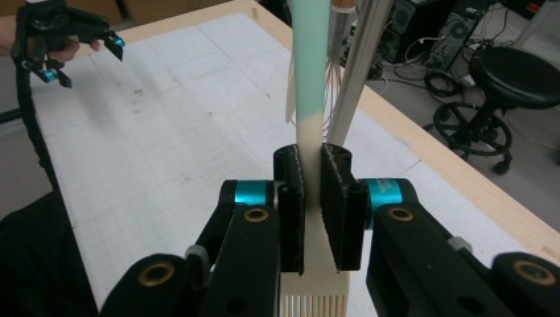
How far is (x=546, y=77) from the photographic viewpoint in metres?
1.000

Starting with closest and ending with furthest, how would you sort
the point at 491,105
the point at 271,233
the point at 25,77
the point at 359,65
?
the point at 271,233 → the point at 359,65 → the point at 25,77 → the point at 491,105

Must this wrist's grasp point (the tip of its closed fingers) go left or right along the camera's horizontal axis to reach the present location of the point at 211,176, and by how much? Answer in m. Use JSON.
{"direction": "left", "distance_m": 0.116}

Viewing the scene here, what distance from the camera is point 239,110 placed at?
1.778ft

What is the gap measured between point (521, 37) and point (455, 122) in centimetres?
76.8

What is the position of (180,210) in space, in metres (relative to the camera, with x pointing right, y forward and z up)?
(-0.144, 0.413, -0.076)

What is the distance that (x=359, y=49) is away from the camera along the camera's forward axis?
0.675 ft

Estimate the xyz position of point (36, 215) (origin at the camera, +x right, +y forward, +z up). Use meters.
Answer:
(-0.443, 0.517, -0.106)

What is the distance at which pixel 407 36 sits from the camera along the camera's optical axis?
160.4cm

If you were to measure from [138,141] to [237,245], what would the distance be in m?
0.487

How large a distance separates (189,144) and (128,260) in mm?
200

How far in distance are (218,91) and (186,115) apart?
0.277 feet

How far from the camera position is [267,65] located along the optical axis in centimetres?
62.8

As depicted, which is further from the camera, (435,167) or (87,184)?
(435,167)

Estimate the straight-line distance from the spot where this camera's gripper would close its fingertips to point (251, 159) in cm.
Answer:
36.6

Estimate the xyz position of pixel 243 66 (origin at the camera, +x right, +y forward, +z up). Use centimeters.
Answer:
(-7.9, 62.2, 19.7)

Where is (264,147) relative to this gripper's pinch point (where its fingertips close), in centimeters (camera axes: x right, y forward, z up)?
(-3.5, 37.8, 2.4)

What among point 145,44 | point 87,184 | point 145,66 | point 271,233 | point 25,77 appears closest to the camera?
point 271,233

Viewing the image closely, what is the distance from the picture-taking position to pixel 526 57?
107.1 centimetres

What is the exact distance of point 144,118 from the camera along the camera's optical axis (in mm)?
518

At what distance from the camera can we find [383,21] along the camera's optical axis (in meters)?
0.188

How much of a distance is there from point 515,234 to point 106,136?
67.1 centimetres

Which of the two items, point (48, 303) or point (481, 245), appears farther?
point (48, 303)

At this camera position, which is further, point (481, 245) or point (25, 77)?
point (25, 77)

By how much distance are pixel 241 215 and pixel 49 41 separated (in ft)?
1.733

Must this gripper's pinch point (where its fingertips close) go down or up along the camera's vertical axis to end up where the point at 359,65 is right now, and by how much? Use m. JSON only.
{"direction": "up", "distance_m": 0.076}

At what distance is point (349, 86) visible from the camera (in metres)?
0.233
